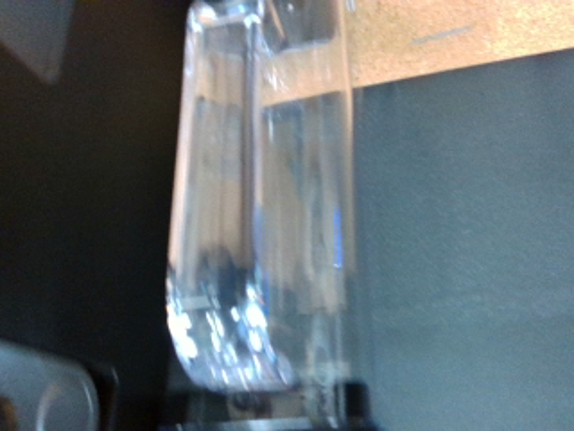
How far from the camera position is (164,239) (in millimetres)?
212

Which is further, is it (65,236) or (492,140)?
(492,140)

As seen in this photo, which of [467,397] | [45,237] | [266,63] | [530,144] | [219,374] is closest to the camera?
[45,237]

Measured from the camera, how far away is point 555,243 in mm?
388

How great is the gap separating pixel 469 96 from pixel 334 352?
1.086 feet

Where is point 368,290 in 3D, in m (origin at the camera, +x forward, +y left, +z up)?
(0.407, -0.054, -0.056)

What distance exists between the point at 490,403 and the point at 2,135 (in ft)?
1.066

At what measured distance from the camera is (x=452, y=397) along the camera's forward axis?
0.362 m

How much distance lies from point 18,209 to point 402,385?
0.974ft

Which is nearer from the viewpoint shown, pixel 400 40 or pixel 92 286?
pixel 92 286

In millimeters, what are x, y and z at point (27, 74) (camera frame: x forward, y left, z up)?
(152, 74, 38)

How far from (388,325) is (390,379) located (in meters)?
0.037

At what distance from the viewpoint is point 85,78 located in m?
0.179

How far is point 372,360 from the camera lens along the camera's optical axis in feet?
1.262

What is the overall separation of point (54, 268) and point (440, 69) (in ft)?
1.260

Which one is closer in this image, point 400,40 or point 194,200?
point 194,200

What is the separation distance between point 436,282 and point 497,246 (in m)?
0.051

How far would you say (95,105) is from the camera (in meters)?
0.182

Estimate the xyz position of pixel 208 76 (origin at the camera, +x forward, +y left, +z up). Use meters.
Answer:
(0.188, 0.030, 0.047)

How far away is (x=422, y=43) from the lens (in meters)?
0.431

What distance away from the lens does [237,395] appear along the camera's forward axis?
0.180 m

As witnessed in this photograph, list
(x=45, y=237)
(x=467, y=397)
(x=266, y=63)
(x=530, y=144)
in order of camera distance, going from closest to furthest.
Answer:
(x=45, y=237) < (x=266, y=63) < (x=467, y=397) < (x=530, y=144)

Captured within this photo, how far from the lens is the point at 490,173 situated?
0.421 m
